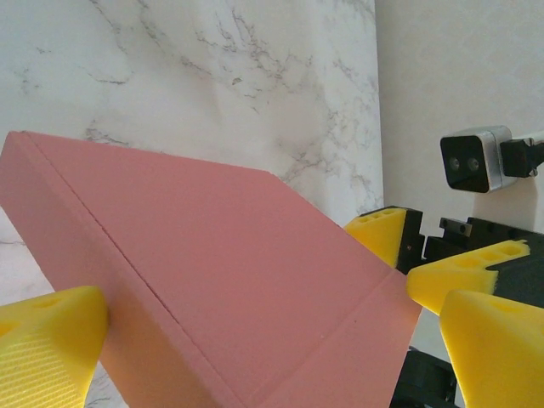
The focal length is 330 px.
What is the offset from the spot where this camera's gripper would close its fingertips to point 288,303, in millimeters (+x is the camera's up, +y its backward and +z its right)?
(-6, -23, 5)

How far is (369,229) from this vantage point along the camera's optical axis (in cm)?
26.9

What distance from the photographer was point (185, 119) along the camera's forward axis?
0.828 feet

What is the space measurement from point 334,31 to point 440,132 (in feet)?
1.010

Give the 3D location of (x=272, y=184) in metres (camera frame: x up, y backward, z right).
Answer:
(0.014, -0.245, 0.001)

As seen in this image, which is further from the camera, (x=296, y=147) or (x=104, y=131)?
(x=296, y=147)

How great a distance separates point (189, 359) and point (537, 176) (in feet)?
0.762

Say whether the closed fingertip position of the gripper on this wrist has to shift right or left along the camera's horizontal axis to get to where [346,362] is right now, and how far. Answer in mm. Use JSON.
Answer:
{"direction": "right", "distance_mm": 24}

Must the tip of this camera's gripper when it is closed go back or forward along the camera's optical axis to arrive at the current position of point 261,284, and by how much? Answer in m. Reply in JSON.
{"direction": "forward", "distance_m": 0.026}

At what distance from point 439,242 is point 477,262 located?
0.113 m

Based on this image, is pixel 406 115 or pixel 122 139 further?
pixel 406 115

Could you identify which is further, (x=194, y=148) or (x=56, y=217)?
(x=194, y=148)

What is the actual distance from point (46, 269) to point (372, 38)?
0.639 m

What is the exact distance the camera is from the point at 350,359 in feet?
0.363

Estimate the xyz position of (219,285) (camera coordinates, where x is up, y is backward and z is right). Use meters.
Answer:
(-0.027, -0.108, -0.017)

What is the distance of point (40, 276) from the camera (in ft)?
0.570

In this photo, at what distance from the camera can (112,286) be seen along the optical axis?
3.71 inches

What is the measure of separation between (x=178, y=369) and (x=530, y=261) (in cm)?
16.4

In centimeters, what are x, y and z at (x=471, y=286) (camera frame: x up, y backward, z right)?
(-4.0, -15.7, 9.5)

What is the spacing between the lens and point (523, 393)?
6.6 centimetres

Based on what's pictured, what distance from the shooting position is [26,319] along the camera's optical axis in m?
0.072

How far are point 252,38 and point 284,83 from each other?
0.203ft

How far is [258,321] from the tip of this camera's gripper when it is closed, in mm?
11

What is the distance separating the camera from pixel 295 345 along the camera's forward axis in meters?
0.102

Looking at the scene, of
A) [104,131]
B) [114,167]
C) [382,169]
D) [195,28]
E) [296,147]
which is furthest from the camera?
[382,169]

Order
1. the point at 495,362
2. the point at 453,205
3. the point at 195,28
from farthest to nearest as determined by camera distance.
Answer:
the point at 453,205 > the point at 195,28 > the point at 495,362

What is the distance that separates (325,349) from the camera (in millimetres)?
108
